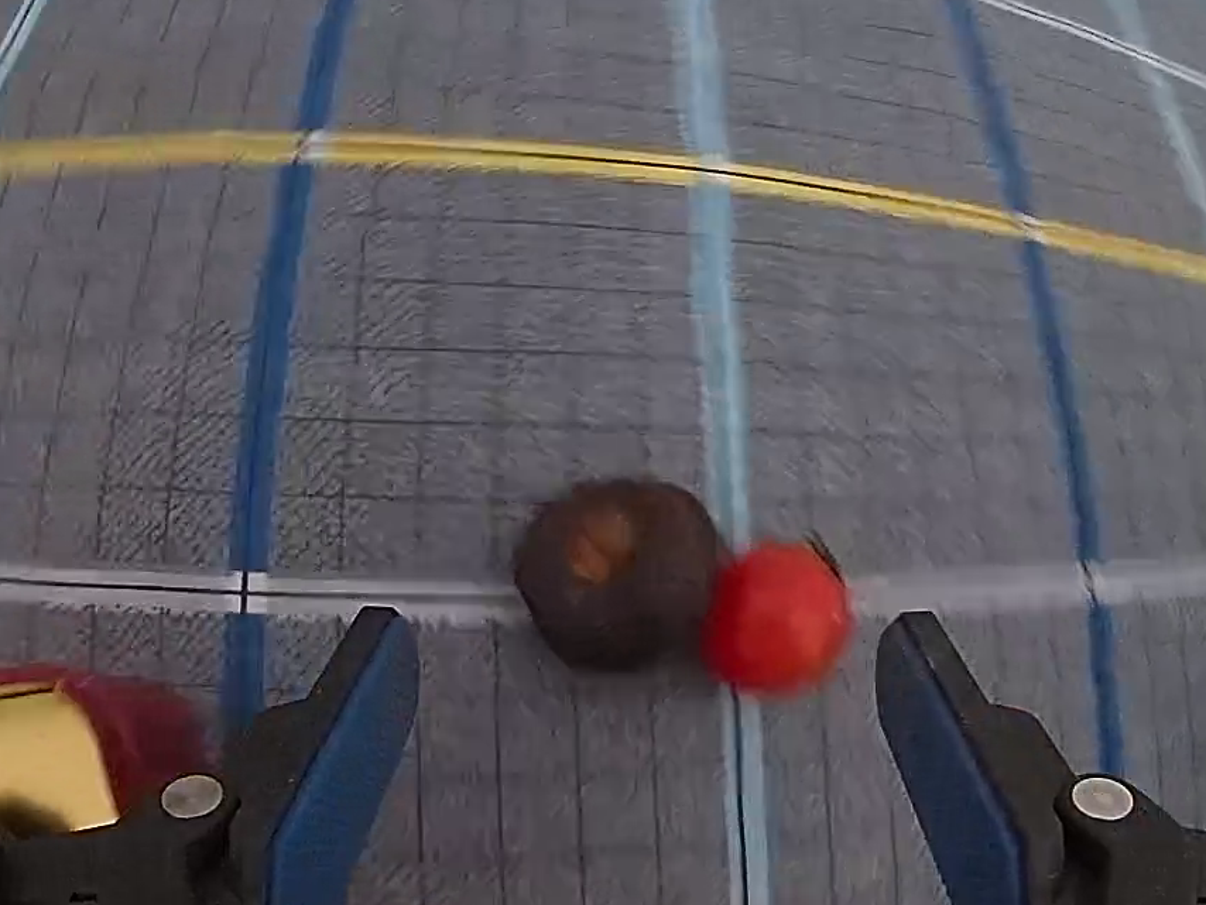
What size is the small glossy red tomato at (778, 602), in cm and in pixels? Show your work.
Real span ≈ 3.1 cm
Opposite edges: (778, 541), (778, 698)
Apparent span = 698 - 541 = 157 px
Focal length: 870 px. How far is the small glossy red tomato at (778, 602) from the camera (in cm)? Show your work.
Depth = focal length × real span / apparent span = 870 × 3.1 / 157 = 17.2 cm
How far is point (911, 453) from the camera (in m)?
0.208
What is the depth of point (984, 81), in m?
0.266
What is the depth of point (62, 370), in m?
0.167
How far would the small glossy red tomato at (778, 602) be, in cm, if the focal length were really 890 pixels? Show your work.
Depth = focal length × real span / apparent span = 890 × 3.1 / 157 = 17.6 cm
